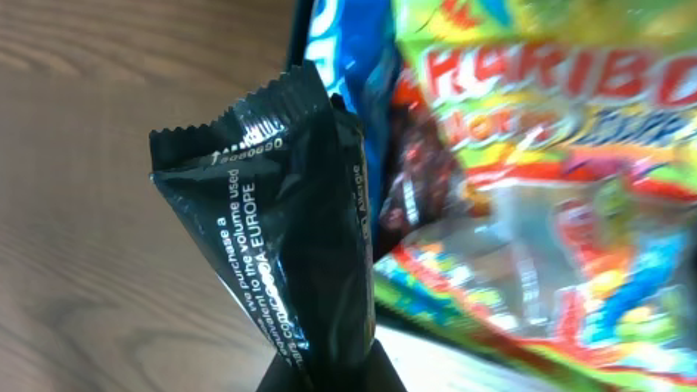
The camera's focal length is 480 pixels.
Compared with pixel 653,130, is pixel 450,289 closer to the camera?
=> No.
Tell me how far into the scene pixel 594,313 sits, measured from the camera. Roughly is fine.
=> Around 170 mm.
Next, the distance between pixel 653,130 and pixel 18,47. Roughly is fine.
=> Around 465 mm.
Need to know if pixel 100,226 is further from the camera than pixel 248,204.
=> Yes.
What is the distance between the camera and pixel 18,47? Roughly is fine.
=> Around 399 mm.
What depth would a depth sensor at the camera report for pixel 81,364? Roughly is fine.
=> Around 406 mm.
